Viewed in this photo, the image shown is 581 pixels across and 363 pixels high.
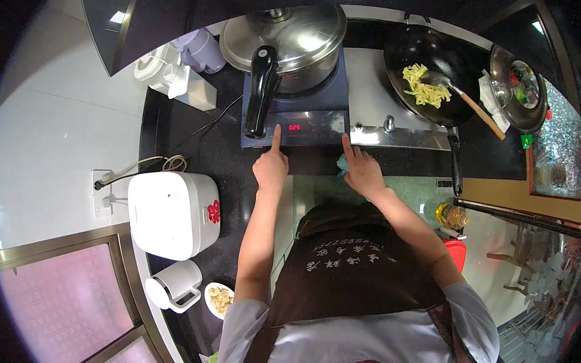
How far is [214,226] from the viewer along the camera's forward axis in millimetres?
652

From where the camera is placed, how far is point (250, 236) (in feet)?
1.418

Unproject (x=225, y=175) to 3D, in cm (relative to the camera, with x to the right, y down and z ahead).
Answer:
(-24.2, -2.3, 73.3)

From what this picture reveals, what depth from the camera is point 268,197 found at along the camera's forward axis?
45.3cm

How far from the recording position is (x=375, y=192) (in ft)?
1.361

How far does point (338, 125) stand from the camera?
0.516 meters

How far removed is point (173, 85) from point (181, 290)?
0.739 meters

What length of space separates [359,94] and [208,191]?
601 mm

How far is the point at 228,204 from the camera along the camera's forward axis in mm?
729

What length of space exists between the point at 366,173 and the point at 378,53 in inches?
19.62

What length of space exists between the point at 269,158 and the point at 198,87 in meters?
0.432

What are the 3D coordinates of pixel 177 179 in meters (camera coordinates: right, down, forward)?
(-0.323, -0.007, 0.519)

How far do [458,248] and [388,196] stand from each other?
3.856ft

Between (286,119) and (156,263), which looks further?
(156,263)

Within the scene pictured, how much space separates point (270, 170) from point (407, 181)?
1.274 metres

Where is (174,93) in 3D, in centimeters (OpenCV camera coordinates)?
(-37.8, -28.7, 53.8)

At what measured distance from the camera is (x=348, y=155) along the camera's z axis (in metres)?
0.477

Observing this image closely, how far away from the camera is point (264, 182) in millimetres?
467

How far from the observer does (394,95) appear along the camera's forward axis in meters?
0.596
